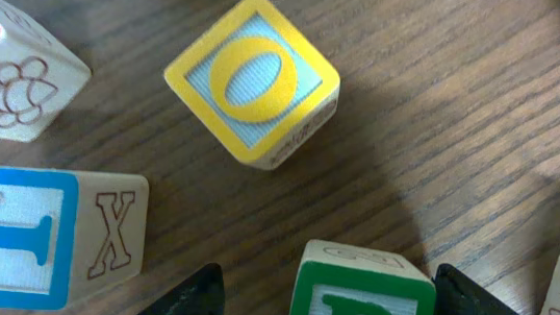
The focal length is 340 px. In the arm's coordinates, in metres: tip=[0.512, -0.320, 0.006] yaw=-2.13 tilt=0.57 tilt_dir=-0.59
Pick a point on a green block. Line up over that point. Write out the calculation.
Green block: at (365, 294)
Going straight down, the gripper lands at: (321, 284)
Gap right in the image ≈ 0.009 m
Gap up in the image ≈ 0.003 m
Image right, in the arm's axes = (cos(yaw), sin(yaw)) = (cos(-2.13), sin(-2.13)) = (-0.531, -0.848)
Image up, in the arm's axes = (-sin(yaw), cos(yaw)) = (0.848, -0.531)
Move = gap right * image right + gap up * image up = 0.009 * (-0.531, -0.848) + 0.003 * (0.848, -0.531) = (-0.002, -0.009) m
New position = tip + move = (0.512, -0.320) + (-0.002, -0.009) = (0.510, -0.329) m
Length of the move = sqrt((-0.002)^2 + (-0.009)^2) = 0.009 m
Lined up already (within 0.02 m)? 0.009 < 0.02, so yes
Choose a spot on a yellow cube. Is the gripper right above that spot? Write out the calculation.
Yellow cube: at (252, 78)
Going straight down, the gripper lands at: (321, 284)
Gap right in the image ≈ -0.016 m
Gap up in the image ≈ 0.050 m
Image right, in the arm's axes = (cos(yaw), sin(yaw)) = (cos(-2.13), sin(-2.13)) = (-0.531, -0.848)
Image up, in the arm's axes = (-sin(yaw), cos(yaw)) = (0.848, -0.531)
Move = gap right * image right + gap up * image up = -0.016 * (-0.531, -0.848) + 0.050 * (0.848, -0.531) = (0.051, -0.013) m
New position = tip + move = (0.512, -0.320) + (0.051, -0.013) = (0.563, -0.333) m
Length of the move = sqrt(0.051^2 + (-0.013)^2) = 0.053 m
Lined up (within 0.02 m)? 0.053 >= 0.02, so no
